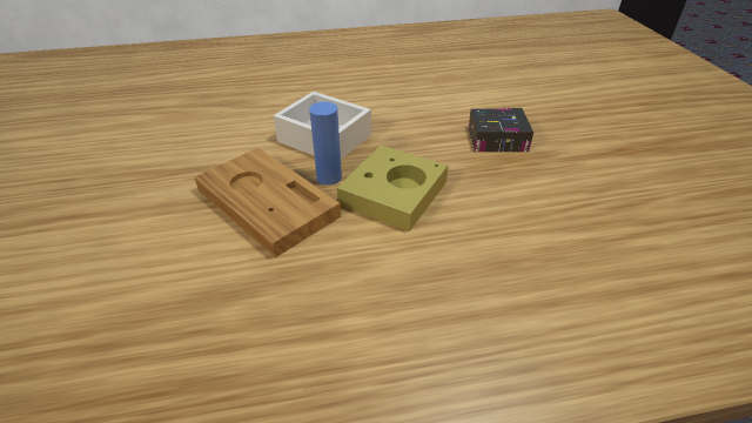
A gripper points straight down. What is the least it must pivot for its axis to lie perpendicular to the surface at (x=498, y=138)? around 88 deg
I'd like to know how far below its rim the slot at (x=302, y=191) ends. around 0.3 inches
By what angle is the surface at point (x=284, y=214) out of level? around 0 deg
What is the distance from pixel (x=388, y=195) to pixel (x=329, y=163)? around 3.2 inches
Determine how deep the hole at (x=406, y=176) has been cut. around 0.7 inches
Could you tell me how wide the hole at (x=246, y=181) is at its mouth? around 1.4 inches
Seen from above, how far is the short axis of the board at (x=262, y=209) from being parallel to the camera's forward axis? around 45 deg
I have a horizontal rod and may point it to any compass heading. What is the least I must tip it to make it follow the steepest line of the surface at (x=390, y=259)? around 0 deg
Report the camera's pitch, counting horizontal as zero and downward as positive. around 41 deg
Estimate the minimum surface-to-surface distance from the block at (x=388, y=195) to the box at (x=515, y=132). around 2.9 inches
